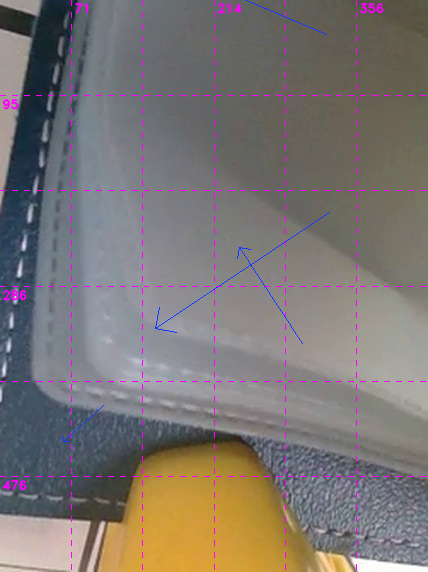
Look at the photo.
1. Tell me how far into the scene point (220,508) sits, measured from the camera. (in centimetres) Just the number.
7.8
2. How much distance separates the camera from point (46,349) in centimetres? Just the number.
7.7
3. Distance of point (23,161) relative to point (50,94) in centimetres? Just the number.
0.8
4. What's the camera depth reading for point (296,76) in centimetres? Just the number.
8.1
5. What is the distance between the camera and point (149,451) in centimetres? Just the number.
8.4
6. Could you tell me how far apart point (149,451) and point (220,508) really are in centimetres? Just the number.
1.2
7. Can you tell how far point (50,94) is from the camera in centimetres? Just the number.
8.1
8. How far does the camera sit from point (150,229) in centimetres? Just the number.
7.0
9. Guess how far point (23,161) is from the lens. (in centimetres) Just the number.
8.1
